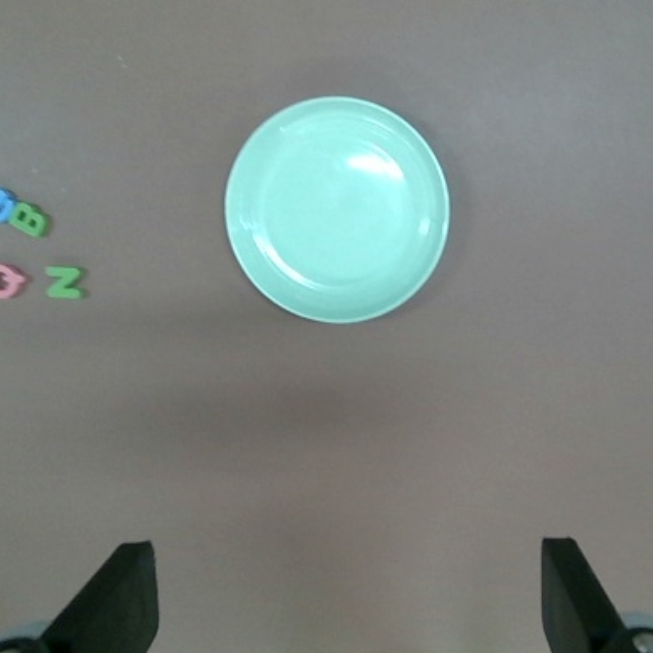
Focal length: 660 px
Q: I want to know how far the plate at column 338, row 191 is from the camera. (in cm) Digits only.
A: 59.8
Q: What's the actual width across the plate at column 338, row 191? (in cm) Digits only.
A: 19.8
